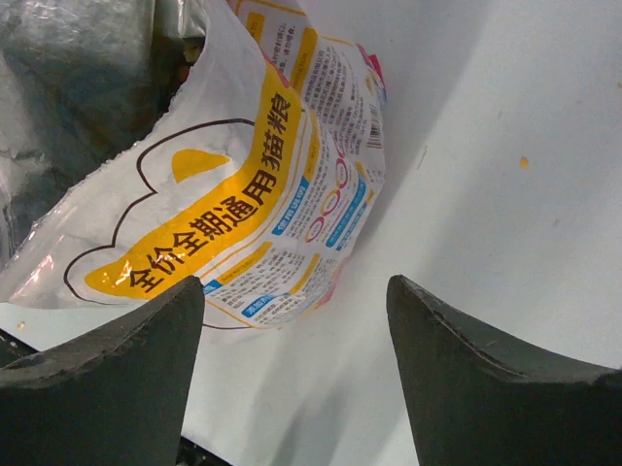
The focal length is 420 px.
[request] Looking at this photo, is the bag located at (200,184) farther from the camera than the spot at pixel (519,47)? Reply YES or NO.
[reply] NO
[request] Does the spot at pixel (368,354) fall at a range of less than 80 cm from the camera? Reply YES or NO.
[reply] YES
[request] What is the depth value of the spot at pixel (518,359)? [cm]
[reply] 7.6 cm
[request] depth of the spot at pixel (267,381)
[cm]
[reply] 45.3 cm
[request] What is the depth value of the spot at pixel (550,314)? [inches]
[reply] 16.0 in
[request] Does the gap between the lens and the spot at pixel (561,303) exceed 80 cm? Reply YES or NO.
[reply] NO
